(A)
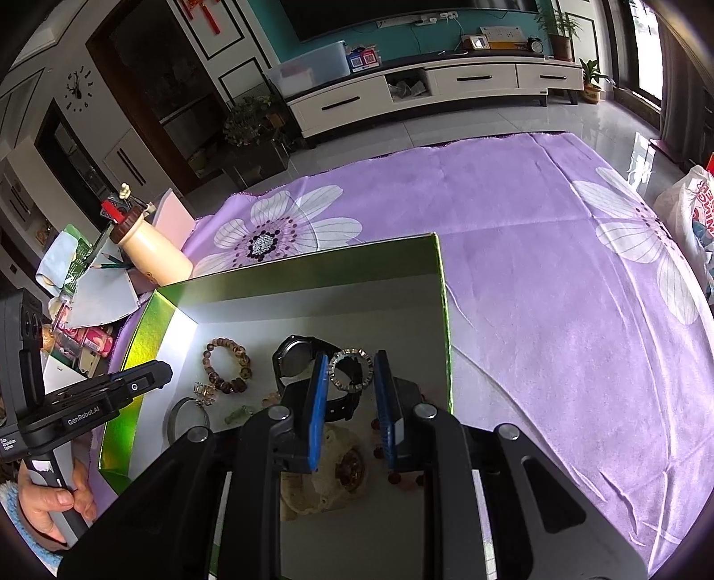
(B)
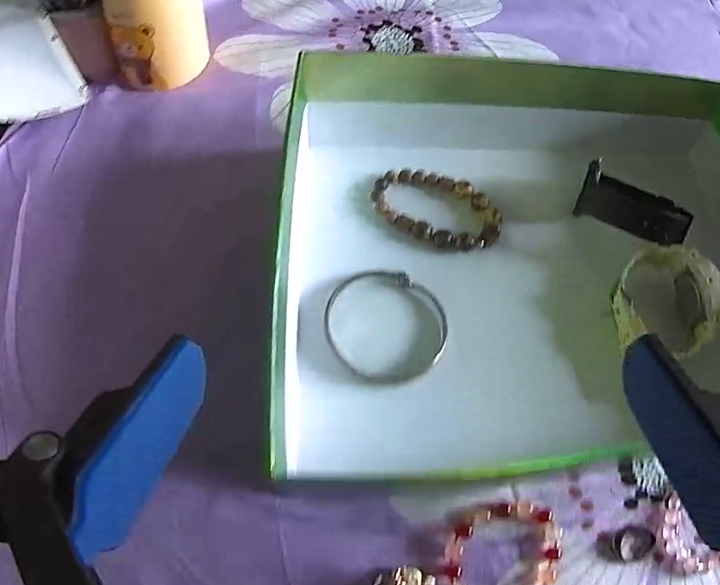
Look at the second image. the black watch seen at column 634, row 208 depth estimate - 9.7 inches
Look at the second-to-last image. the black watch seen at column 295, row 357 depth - 7.3 inches
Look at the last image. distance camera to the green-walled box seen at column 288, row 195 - 8.3 inches
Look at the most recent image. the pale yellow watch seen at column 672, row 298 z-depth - 10.1 inches
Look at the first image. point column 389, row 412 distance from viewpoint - 3.2 inches
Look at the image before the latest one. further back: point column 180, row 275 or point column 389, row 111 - point column 389, row 111
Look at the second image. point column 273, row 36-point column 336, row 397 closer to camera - point column 336, row 397
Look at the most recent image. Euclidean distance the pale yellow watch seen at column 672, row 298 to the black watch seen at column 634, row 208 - 2.3 inches
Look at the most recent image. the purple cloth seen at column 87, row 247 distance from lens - 10.7 inches
